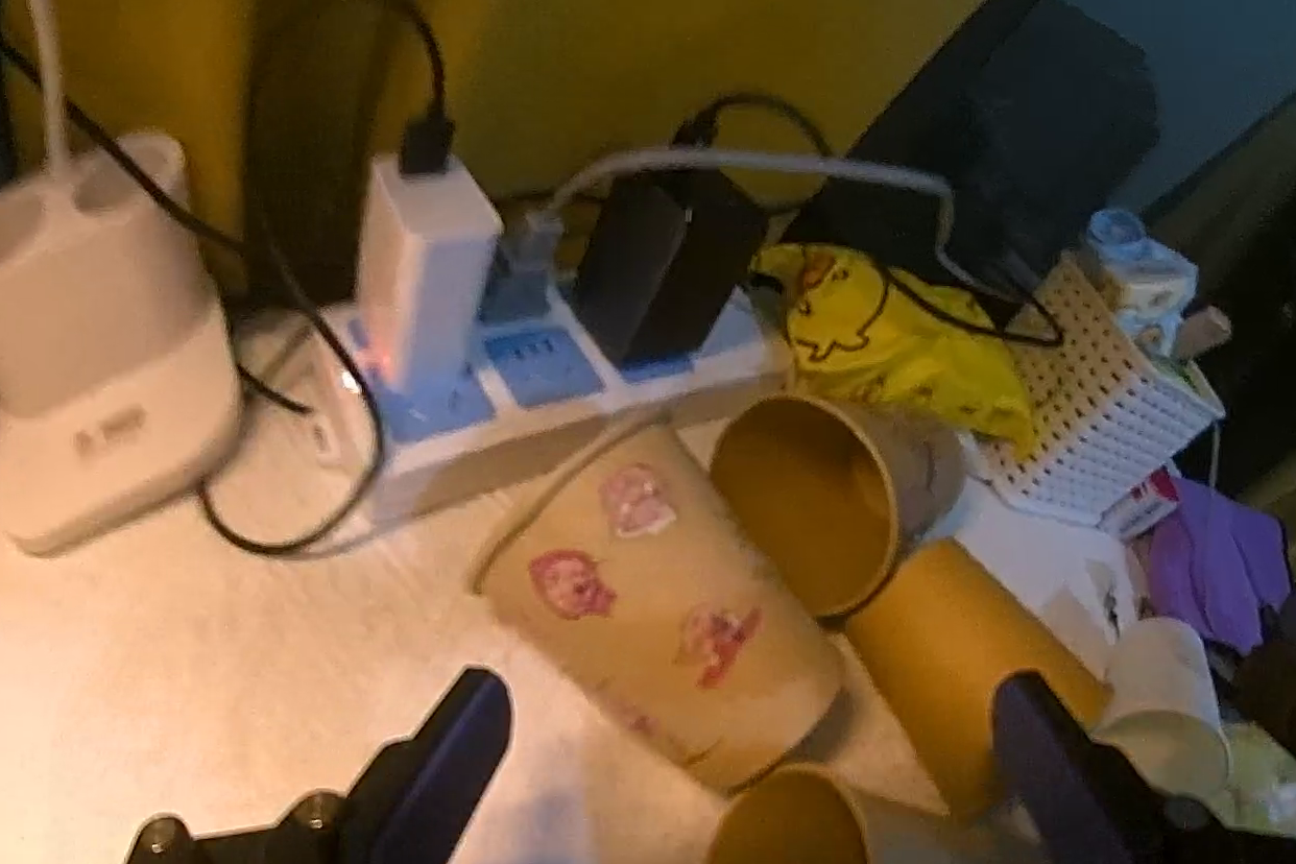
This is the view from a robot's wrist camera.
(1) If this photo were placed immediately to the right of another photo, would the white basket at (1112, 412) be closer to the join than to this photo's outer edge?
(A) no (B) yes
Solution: A
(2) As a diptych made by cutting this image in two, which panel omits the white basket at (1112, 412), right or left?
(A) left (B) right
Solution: A
